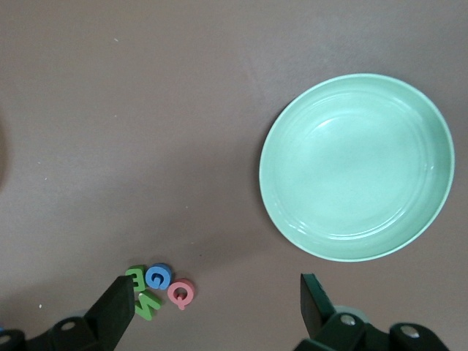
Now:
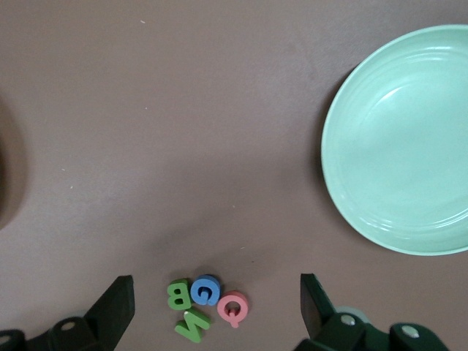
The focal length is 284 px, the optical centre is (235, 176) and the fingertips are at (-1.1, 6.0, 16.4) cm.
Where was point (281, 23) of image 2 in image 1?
[237, 53]
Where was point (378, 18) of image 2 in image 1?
[319, 58]
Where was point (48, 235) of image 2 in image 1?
[23, 218]
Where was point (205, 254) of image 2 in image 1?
[160, 245]
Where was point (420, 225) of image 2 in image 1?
[341, 235]
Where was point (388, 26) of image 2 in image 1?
[327, 66]
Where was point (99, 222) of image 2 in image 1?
[68, 211]
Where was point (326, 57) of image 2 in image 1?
[273, 86]
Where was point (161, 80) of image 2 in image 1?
[130, 92]
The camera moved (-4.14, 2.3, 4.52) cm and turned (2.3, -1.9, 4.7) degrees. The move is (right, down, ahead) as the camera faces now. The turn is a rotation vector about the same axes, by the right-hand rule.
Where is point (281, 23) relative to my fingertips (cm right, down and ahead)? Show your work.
In image 1: (237, 53)
Lens distortion: small
With the camera's turn undone = (237, 53) rotated by (-2.3, 1.9, -4.7) degrees = (237, 66)
Disparity in x = 237 − 281 = -44 px
Pixels from centre = 237 − 235 = 2 px
Depth = (focal length × move right − pixels from centre × move ahead) / disparity = (284 × (-4.14) − 2 × 4.52) / (-44) = (-1175.76 − 9.04) / (-44) = -1184.8 / (-44) = 26.9 cm
Right of the camera ≈ 4.4 cm
Down from the camera ≈ -14.7 cm
Offset = (right, down, depth) − fingertips = (4.4, -14.7, 26.9) − (-1.1, 6.0, 16.4) = (5.5, -20.7, 10.5) cm
If I closed now, would that point be between the fingertips? no
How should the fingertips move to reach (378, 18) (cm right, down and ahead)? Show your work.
In image 1: (319, 58)
Lens distortion: small
With the camera's turn undone = (319, 58) rotated by (-2.3, 1.9, -4.7) degrees = (318, 63)
Disparity in x = 318 − 378 = -60 px
Pixels from centre = 318 − 235 = 83 px
Depth = (focal length × move right − pixels from centre × move ahead) / disparity = (284 × (-4.14) − 83 × 4.52) / (-60) = (-1175.76 − 375.16) / (-60) = -1550.92 / (-60) = 25.8 cm
Right of the camera ≈ 13.1 cm
Down from the camera ≈ -14.6 cm
Offset = (right, down, depth) − fingertips = (13.1, -14.6, 25.8) − (-1.1, 6.0, 16.4) = (14.2, -20.6, 9.4) cm
If I closed now, would that point be between the fingertips? no
